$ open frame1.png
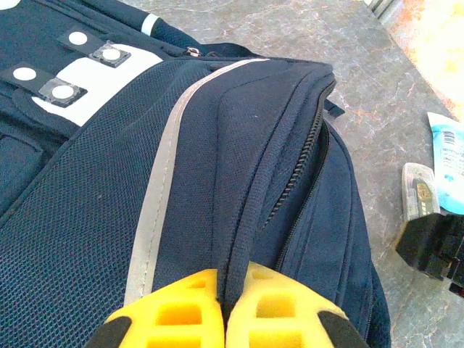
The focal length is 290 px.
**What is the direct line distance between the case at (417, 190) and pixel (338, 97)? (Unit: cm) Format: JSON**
{"result_cm": 17.0}

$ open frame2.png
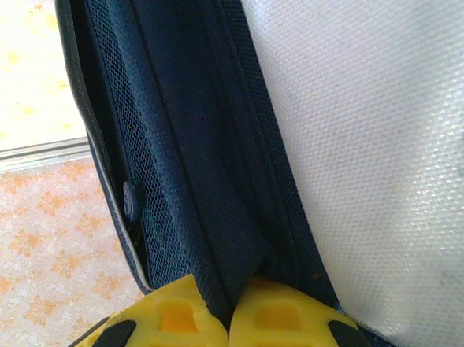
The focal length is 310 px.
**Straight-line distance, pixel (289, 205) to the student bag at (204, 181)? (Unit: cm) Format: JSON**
{"result_cm": 2.5}

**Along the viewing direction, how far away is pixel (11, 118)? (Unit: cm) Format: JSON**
{"result_cm": 59.1}

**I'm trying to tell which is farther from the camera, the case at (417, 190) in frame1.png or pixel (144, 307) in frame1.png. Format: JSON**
{"result": "case at (417, 190) in frame1.png"}

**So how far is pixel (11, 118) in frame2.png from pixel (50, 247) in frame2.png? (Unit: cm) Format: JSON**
{"result_cm": 27.6}

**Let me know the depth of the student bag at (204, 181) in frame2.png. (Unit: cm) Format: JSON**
{"result_cm": 7.0}

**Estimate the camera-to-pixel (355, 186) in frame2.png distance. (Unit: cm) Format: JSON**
{"result_cm": 6.6}

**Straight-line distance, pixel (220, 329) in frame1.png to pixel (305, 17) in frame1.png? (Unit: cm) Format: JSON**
{"result_cm": 55.5}

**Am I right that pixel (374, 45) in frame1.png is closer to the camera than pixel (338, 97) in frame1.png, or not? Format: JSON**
{"result": false}

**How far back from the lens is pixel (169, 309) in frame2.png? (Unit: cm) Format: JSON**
{"result_cm": 7.0}

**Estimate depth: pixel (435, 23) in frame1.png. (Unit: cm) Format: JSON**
{"result_cm": 54.3}

